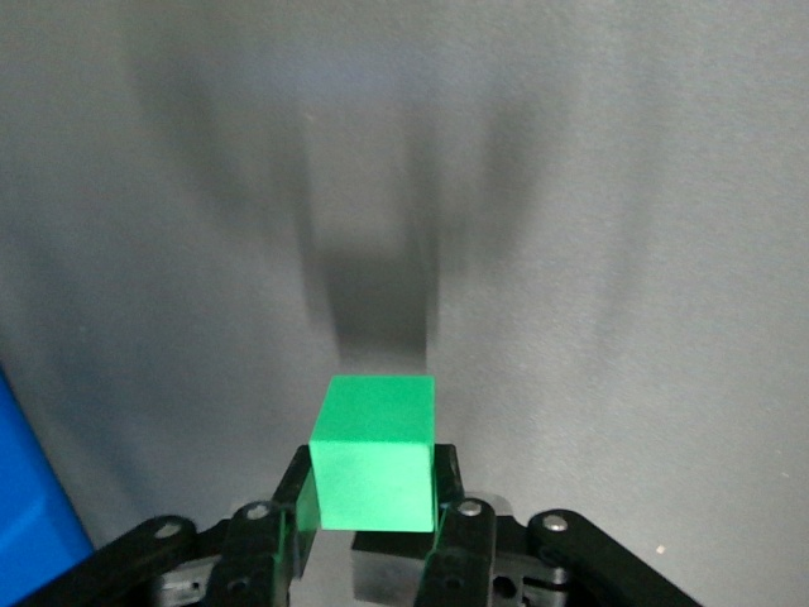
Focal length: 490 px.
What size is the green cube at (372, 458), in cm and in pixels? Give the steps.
Actual size ≈ 4.8 cm
Opposite edges: (372, 376), (372, 530)
Apparent size = 530 - 376 = 154 px
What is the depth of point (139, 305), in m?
0.205
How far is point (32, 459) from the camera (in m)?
0.245
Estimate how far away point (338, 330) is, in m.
0.195
